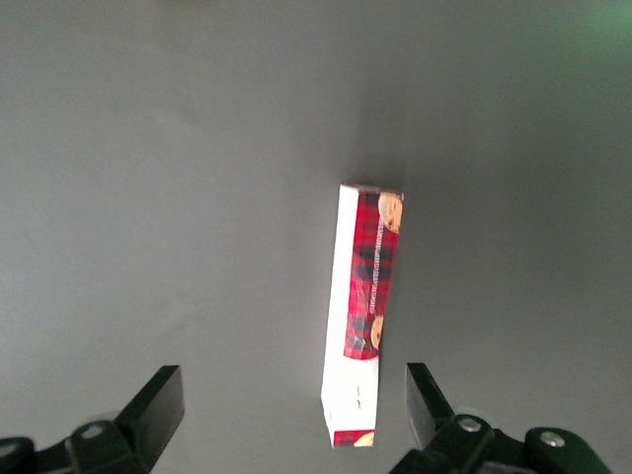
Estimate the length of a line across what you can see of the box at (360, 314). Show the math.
True span ≈ 24.0 cm
Opposite edges: (348, 445), (372, 187)
Apparent span = sqrt((372 - 348)^2 + (445 - 187)^2) = 259 px
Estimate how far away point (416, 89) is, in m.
0.381
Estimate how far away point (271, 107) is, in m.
0.365
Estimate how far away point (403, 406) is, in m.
0.454
